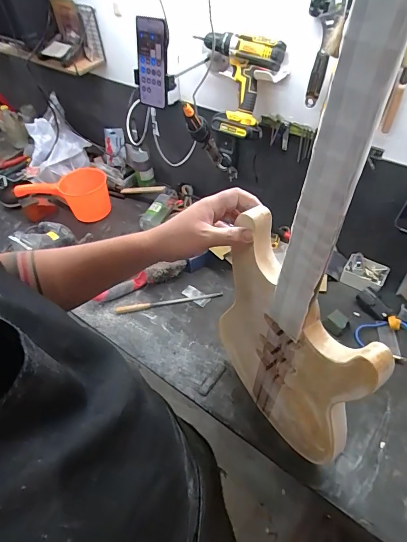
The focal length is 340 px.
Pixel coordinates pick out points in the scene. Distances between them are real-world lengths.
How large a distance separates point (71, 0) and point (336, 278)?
3.780 feet

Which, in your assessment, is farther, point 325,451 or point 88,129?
point 88,129

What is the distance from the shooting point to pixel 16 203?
4.064 feet

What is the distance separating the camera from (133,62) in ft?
3.451

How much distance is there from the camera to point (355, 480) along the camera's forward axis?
0.659m

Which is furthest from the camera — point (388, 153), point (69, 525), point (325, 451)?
point (388, 153)

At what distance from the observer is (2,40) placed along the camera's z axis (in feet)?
3.943

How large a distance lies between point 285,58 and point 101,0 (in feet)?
1.940

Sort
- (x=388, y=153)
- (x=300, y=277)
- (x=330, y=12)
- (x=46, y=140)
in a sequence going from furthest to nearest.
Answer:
(x=46, y=140)
(x=388, y=153)
(x=330, y=12)
(x=300, y=277)

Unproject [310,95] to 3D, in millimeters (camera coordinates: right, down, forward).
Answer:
(237, -387, 758)

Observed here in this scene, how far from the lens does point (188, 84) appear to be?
0.972 metres

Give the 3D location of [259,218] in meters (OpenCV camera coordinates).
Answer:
(0.077, -0.072, 0.473)

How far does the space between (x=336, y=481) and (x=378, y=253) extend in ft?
1.849

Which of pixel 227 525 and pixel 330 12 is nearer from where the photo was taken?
pixel 330 12

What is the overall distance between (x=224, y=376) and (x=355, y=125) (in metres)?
0.654

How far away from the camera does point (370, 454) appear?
68.4 centimetres

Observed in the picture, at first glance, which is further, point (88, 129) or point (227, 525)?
point (88, 129)

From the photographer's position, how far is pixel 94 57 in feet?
3.670

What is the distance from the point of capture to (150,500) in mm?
308

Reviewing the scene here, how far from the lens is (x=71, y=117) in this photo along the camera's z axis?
136.7cm

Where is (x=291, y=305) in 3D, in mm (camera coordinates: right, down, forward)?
(116, 45, 454)

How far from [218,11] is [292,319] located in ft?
2.229

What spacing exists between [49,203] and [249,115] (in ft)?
2.659
